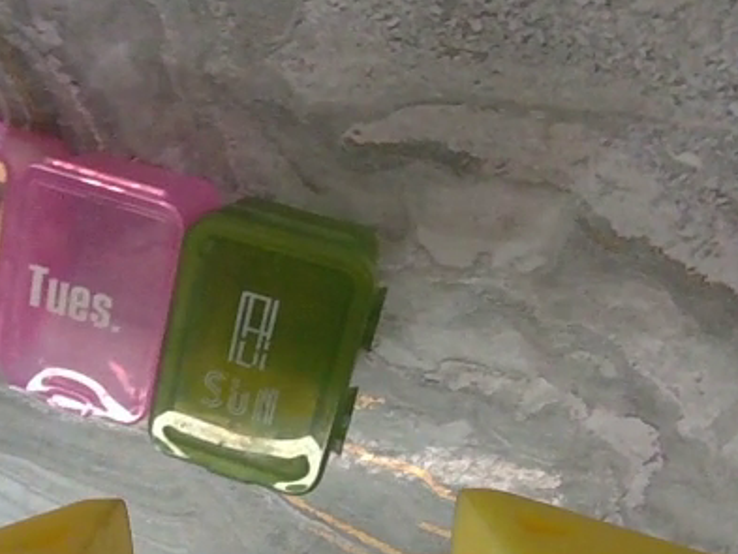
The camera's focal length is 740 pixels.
Input: does pixel (293, 406) sit closer to the lens than pixel (29, 434) does
A: Yes
B: No
Output: A
Input: does pixel (430, 376) sit closer to the lens than pixel (113, 299) does
A: Yes
B: No
Output: B
Input: does pixel (526, 27) sit closer to the lens than pixel (571, 502) does
A: Yes
B: No
Output: A
